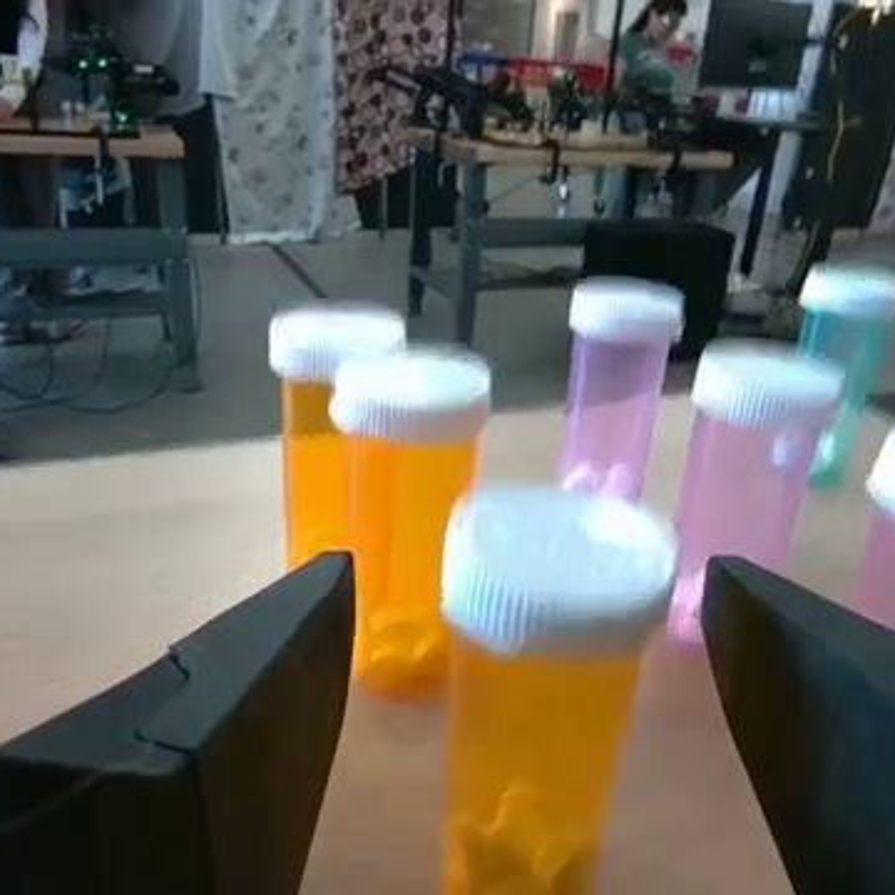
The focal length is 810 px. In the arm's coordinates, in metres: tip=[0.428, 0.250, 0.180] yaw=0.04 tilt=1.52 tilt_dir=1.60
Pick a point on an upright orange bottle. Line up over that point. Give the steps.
Upright orange bottle: pixel (538, 684)
Spot straight below the gripper: (546, 594)
Offset right in the picture ≈ -0.003 m
Offset up in the picture ≈ -0.025 m
Picture right, in the arm's axes = (cos(yaw), sin(yaw)) = (cos(0.04), sin(0.04)) = (0.999, 0.040)
Picture up, in the arm's axes = (-sin(yaw), cos(yaw)) = (-0.040, 0.999)
Move = offset right * picture right + offset up * picture up = -0.003 * (0.999, 0.040) + (-0.025) * (-0.040, 0.999) = (-0.002, -0.025) m
Target = tip + move = (0.428, 0.250) + (-0.002, -0.025) = (0.426, 0.225) m
Distance to move = sqrt((-0.002)^2 + (-0.025)^2) = 0.025 m
Already lined up (within 0.02 m)? 0.025 >= 0.02, so no
